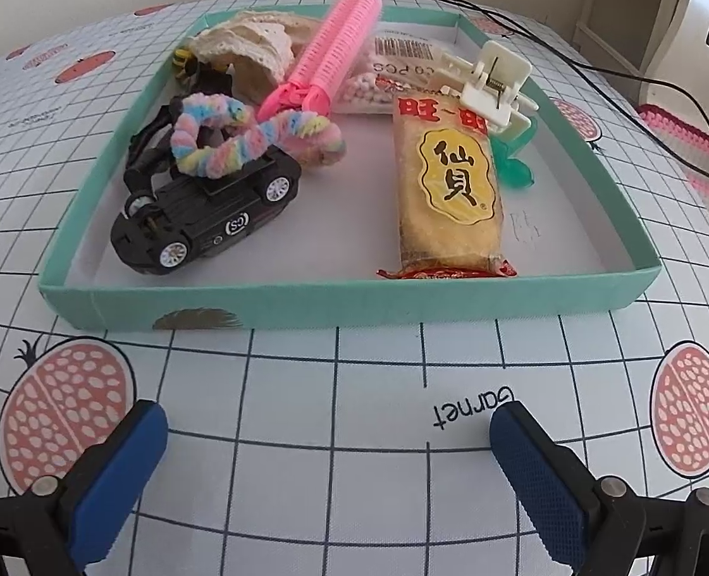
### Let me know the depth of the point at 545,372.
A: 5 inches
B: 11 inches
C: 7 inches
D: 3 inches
A

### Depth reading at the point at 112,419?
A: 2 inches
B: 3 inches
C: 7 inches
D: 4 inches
D

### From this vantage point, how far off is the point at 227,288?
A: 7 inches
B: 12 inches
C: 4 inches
C

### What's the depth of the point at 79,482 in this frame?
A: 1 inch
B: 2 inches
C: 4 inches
B

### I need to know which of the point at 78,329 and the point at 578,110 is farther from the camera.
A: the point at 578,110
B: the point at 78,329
A

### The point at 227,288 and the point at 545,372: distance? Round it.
4 inches

